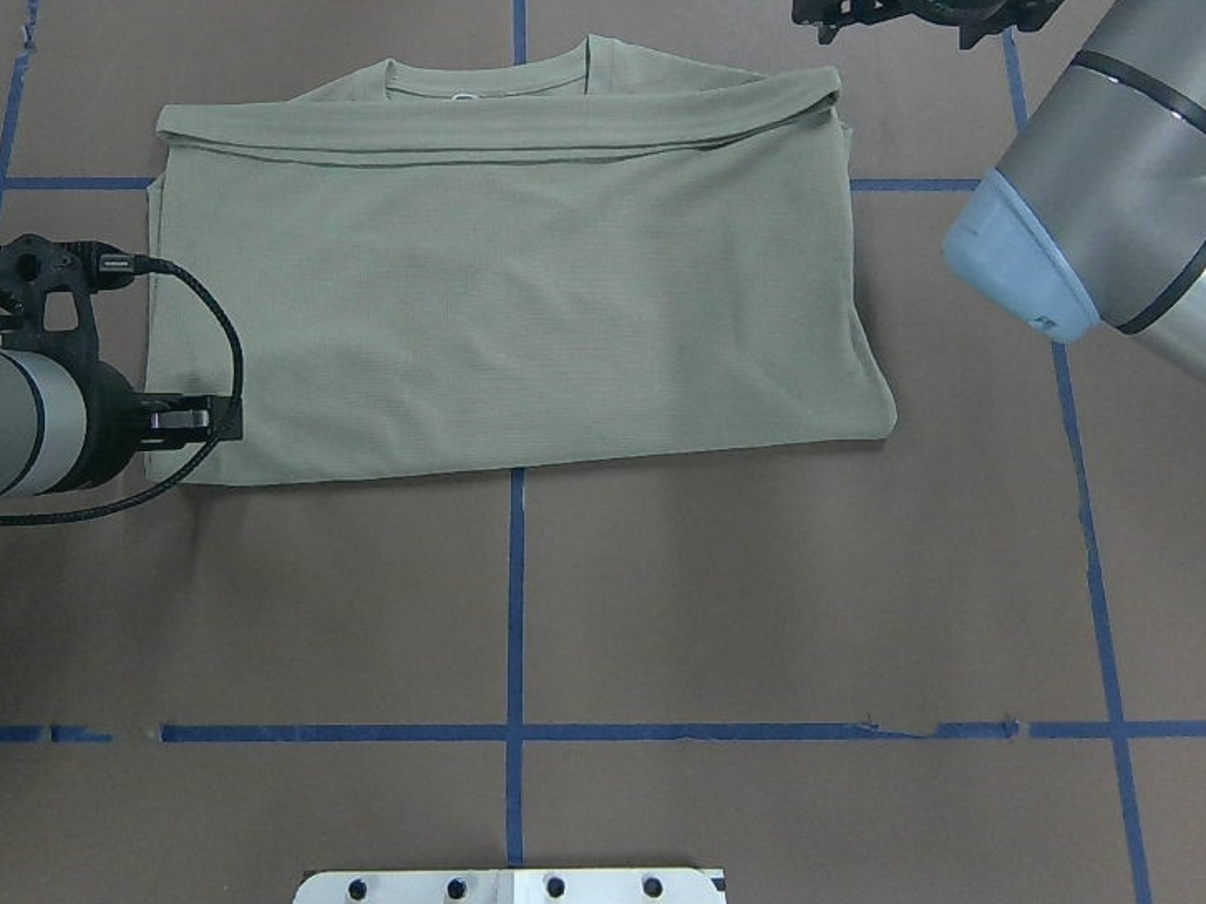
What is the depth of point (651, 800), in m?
0.743
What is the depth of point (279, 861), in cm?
73.1
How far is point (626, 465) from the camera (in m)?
0.822
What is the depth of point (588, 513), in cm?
80.6
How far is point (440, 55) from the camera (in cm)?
93.8
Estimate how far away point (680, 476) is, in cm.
82.0
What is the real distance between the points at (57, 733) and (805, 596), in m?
0.503
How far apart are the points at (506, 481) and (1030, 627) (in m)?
0.370
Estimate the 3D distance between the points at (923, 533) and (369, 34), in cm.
57.5
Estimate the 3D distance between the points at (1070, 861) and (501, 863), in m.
0.360
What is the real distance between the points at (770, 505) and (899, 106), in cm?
34.4
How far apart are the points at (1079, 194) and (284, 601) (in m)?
0.557
